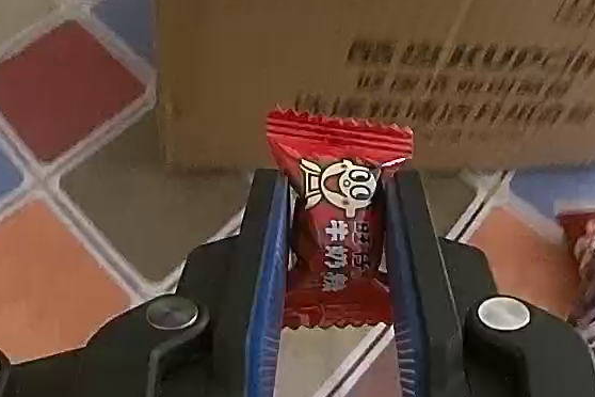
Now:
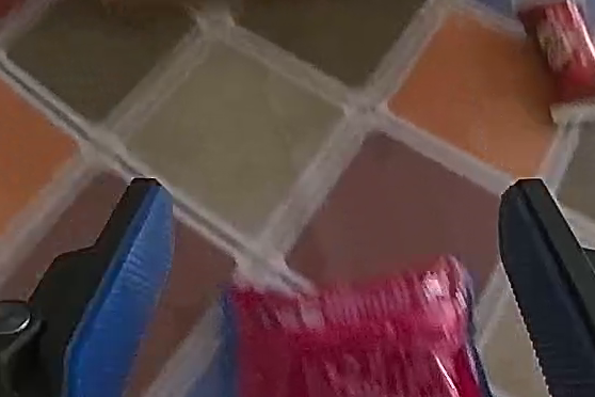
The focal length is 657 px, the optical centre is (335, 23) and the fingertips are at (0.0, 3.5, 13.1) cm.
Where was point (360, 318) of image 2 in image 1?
out of view
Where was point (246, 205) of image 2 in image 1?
[291, 385]
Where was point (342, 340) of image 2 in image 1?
out of view
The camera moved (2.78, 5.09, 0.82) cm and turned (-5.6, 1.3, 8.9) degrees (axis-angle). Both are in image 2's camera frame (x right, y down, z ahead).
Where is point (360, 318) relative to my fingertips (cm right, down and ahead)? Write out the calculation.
Same point in image 1: out of view, so can't triangulate
Estimated depth ≈ 18.8 cm
Right of the camera ≈ 0.8 cm
Down from the camera ≈ 9.1 cm
Offset = (right, down, depth) - fingertips = (0.8, 9.1, 18.8) - (0.0, 3.5, 13.1) = (0.8, 5.6, 5.7) cm
Between the fingers? no
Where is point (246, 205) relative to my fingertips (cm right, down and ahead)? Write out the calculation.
Same point in image 1: (291, 385)
Lens distortion: too large to triangulate
Estimated depth ≈ 22.9 cm
Right of the camera ≈ -3.2 cm
Down from the camera ≈ 6.5 cm
Offset = (right, down, depth) - fingertips = (-3.2, 6.5, 22.9) - (0.0, 3.5, 13.1) = (-3.2, 3.0, 9.8) cm
Between the fingers? no
